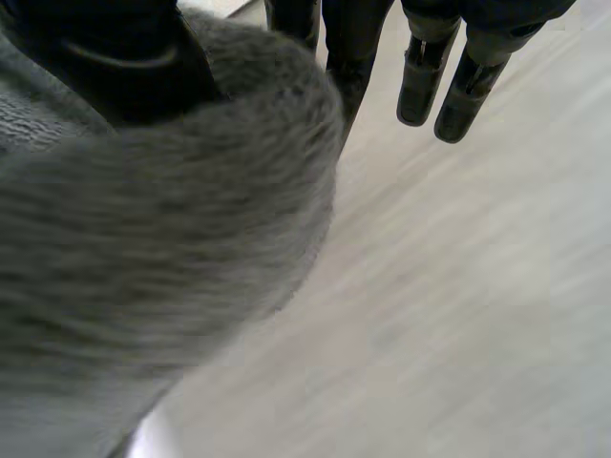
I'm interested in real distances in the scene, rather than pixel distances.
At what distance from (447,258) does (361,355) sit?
19.4 cm

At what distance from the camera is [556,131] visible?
1.790ft

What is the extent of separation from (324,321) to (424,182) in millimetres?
270

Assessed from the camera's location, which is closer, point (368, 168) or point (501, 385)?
point (501, 385)

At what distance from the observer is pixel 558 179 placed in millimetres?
544

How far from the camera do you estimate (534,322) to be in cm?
50.9

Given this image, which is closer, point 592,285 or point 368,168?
point 592,285

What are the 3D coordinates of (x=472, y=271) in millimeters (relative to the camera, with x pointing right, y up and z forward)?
(250, -67, 551)

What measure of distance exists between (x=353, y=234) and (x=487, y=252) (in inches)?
7.93

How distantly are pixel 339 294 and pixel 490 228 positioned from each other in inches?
9.75

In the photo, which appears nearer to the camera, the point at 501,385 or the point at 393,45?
the point at 501,385

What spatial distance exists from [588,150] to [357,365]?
454mm

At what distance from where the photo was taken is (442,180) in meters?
0.592

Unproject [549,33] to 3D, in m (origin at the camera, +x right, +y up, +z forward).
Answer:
(0.366, 0.285, 0.551)

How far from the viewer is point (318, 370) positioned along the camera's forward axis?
1.824 ft

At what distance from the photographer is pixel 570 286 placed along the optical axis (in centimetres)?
51.3

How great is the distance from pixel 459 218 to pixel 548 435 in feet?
0.989

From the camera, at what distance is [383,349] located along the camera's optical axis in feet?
1.784

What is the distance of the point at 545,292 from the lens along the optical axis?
518 mm

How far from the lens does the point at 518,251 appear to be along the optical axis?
1.778ft

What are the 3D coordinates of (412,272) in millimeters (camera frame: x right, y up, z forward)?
(168, -71, 572)
